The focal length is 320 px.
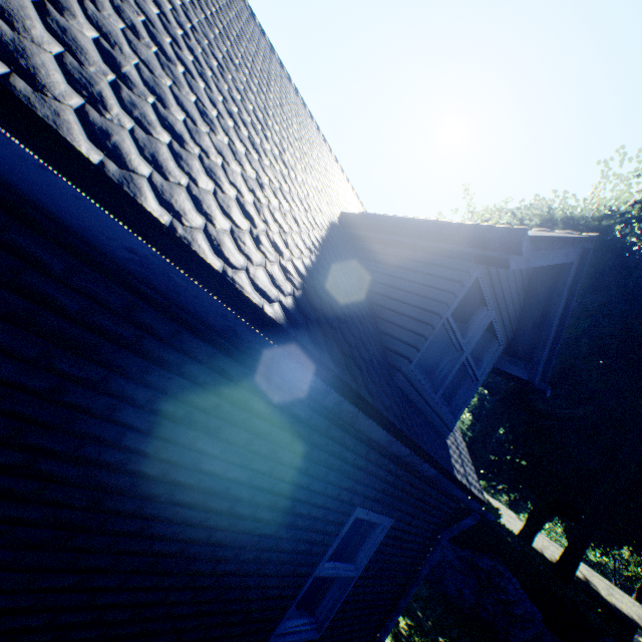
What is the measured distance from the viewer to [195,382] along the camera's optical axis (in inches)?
71.5

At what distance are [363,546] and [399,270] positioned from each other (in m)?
3.55

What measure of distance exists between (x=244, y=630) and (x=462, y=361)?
3784 mm

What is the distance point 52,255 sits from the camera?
127 cm

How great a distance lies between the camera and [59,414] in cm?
146

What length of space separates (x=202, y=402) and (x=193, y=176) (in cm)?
123

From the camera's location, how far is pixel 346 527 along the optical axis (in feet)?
11.1

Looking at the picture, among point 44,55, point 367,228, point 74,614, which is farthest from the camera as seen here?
point 367,228

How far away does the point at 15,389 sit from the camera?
1333 millimetres

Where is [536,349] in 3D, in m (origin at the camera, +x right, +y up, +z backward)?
(3.29, -0.44, -4.91)

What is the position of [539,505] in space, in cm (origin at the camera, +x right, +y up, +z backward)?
(2581, -2177, -3797)

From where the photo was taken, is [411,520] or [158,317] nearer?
[158,317]

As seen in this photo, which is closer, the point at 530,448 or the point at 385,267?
the point at 385,267

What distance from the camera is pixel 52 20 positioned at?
1.17 metres

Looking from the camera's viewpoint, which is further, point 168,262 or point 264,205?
point 264,205

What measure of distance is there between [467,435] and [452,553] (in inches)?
1314

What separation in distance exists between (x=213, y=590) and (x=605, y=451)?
40385 mm

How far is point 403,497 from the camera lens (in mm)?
4047

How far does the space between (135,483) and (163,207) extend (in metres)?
1.51

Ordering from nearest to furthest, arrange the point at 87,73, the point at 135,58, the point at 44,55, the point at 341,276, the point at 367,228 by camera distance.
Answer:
the point at 44,55 → the point at 87,73 → the point at 135,58 → the point at 341,276 → the point at 367,228

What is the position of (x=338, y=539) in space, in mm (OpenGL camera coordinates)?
(183, -2275, -3348)

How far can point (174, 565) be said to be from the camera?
84.3 inches

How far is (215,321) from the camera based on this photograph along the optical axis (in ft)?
4.32
